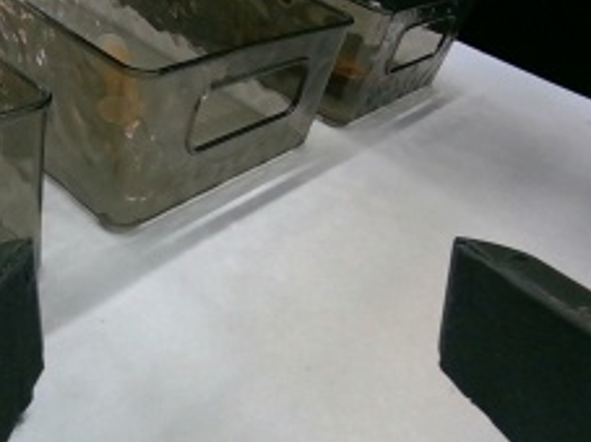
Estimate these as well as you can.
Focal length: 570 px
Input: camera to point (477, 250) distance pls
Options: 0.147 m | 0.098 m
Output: 0.098 m
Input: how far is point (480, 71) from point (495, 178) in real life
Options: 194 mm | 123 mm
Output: 194 mm
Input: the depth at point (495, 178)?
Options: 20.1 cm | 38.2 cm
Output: 38.2 cm
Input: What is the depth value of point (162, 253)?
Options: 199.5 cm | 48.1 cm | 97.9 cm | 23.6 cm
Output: 23.6 cm
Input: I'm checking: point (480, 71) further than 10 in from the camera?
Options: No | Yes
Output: Yes
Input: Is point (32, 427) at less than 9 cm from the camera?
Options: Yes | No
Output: No
